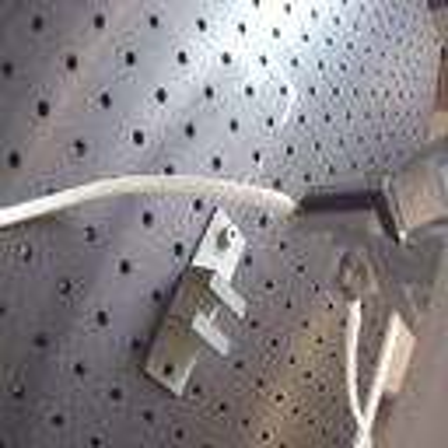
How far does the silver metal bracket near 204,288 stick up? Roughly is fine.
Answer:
3 centimeters
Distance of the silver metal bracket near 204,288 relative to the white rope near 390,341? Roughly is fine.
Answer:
29 centimeters
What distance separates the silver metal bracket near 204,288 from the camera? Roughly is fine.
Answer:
21 centimeters
